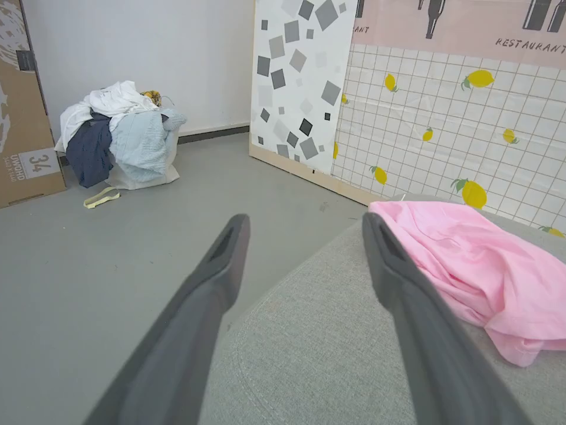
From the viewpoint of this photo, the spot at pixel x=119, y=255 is 34.7 in away.
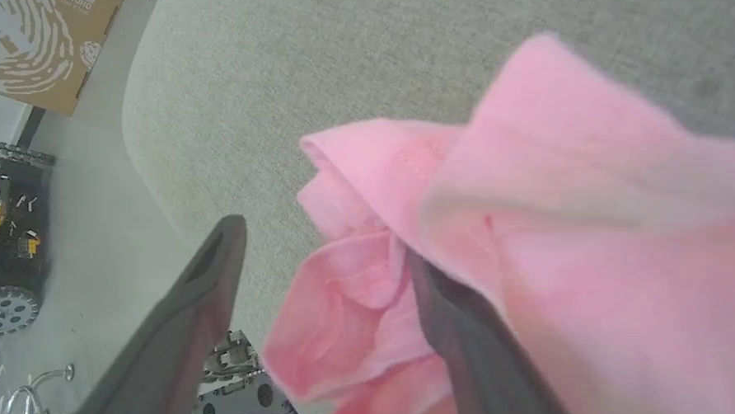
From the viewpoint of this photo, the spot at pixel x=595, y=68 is 5.5 in away.
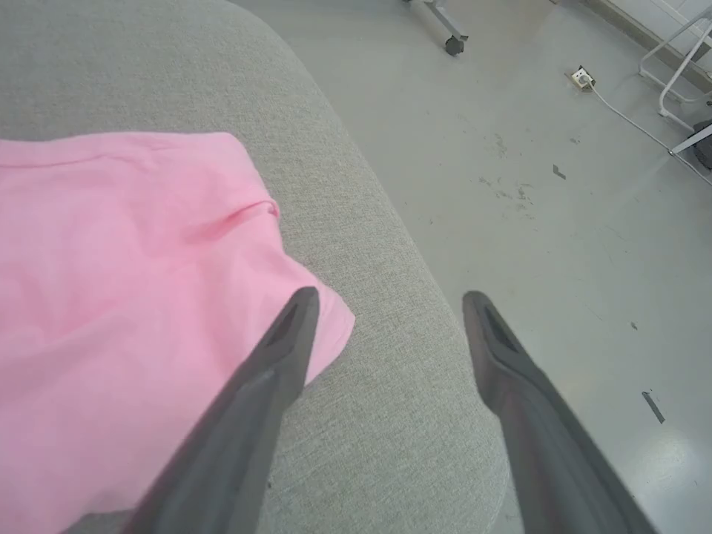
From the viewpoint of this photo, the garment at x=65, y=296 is 6.1 in away.
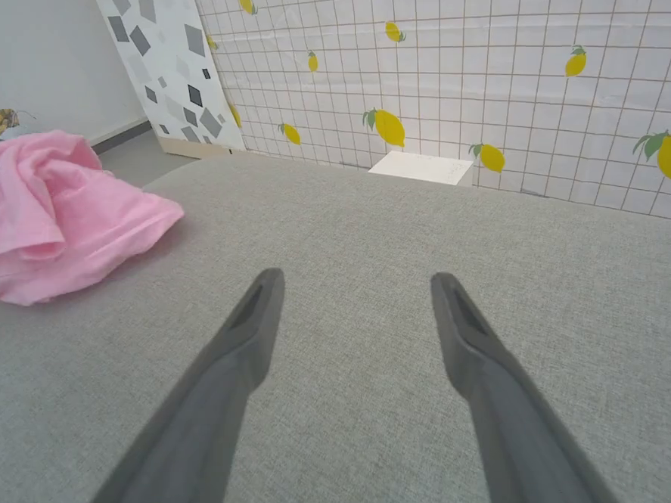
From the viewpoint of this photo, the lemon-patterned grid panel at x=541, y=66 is 24.4 in away.
